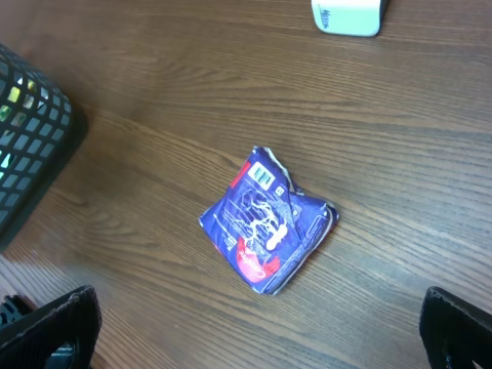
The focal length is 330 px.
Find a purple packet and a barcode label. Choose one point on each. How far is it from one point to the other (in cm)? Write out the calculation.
Purple packet: pixel (267, 224), depth ≈ 36.5 cm
Barcode label: pixel (259, 174), depth ≈ 38.7 cm
Offset across the image ≈ 5.6 cm
Depth offset = 38.7 - 36.5 = 2.2 cm
Total distance = sqrt(offset across the image^2 + depth offset^2) = sqrt(5.6^2 + 2.2^2) = 6.0 cm
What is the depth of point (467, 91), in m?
0.377
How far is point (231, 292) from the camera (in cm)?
42.9
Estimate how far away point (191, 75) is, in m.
0.555
